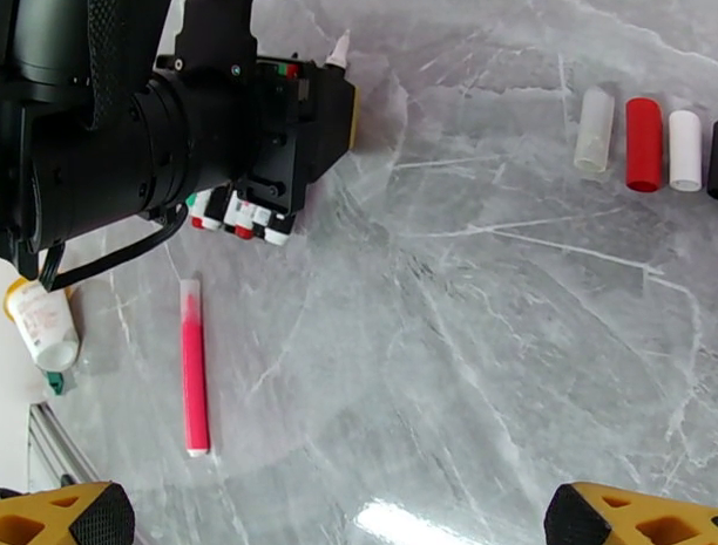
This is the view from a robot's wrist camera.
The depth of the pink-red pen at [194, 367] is 342 millimetres.
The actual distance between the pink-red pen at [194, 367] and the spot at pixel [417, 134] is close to 223 millimetres.
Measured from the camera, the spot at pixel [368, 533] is 240 millimetres away.
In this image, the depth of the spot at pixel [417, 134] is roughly 265 millimetres.
